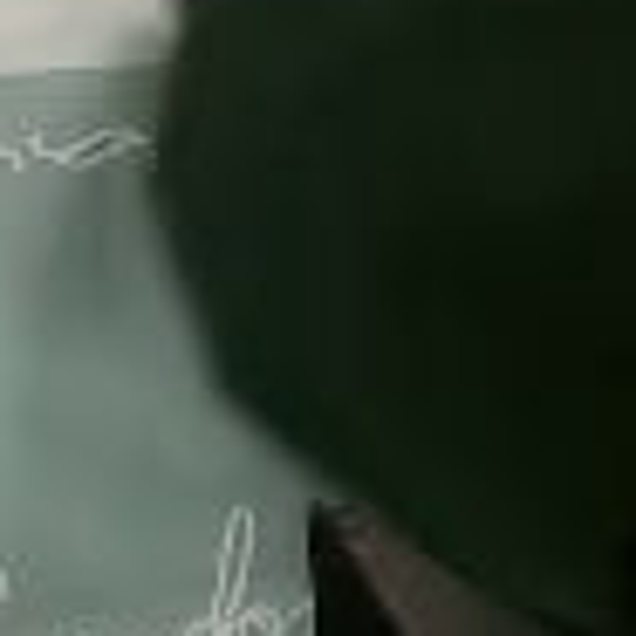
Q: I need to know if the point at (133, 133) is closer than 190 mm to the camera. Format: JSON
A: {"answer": false}
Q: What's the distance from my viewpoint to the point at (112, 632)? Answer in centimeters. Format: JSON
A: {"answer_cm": 36.3}
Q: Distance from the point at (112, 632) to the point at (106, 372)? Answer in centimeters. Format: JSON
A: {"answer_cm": 5.8}
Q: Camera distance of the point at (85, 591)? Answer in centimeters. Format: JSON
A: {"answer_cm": 36.0}
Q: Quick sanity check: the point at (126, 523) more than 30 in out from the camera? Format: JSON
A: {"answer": false}
